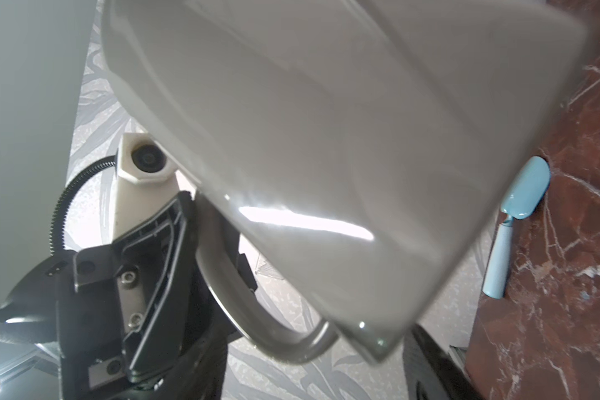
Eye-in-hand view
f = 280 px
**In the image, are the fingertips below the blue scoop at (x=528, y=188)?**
Yes.

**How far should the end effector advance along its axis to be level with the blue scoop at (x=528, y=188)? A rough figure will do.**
11 in.

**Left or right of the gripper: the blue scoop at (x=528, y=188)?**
Right.

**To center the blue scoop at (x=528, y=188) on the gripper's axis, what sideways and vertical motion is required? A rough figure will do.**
Right: 12 in and down: 4 in.

